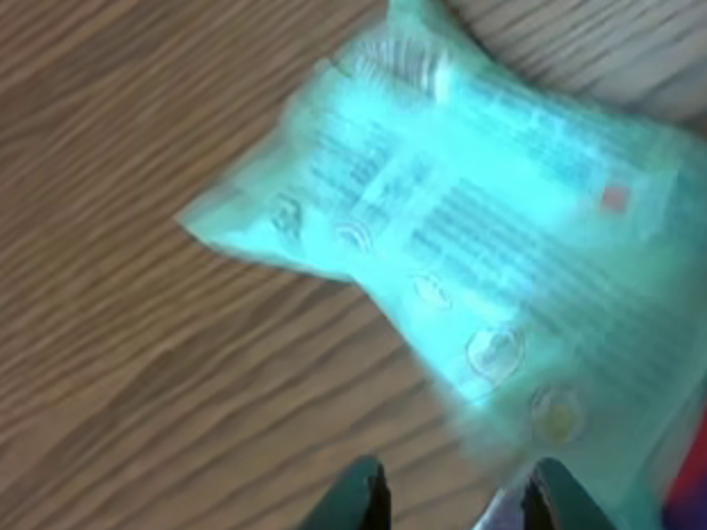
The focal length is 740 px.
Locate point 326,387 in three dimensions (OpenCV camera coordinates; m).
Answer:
(-0.007, 0.035, 0.218)

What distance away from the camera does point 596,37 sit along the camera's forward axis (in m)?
0.17

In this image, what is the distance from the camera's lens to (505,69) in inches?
6.96

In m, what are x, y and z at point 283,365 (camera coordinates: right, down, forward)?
(-0.020, 0.029, 0.223)

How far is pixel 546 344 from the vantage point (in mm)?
156

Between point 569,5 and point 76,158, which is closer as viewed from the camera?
point 569,5

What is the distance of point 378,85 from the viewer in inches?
7.29

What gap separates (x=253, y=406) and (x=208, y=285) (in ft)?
0.13

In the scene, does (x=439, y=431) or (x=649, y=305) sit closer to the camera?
(x=649, y=305)

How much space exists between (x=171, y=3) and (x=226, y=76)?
0.03 metres

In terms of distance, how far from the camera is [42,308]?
0.26 metres

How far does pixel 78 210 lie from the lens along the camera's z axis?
0.25 metres

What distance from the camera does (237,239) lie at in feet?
0.71

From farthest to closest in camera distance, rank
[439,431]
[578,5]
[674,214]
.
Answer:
[439,431]
[578,5]
[674,214]

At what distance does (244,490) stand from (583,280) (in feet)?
0.45

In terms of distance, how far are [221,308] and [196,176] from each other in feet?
0.13

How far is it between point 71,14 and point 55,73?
0.02 metres

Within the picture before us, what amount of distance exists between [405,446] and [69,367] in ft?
0.39

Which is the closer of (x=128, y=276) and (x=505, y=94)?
(x=505, y=94)

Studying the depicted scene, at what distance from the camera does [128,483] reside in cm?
25.8

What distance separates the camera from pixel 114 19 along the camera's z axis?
22.6 centimetres

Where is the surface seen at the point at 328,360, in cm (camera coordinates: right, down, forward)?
(-0.6, 2.7, 21.6)

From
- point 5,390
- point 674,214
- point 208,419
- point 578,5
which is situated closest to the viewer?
point 674,214
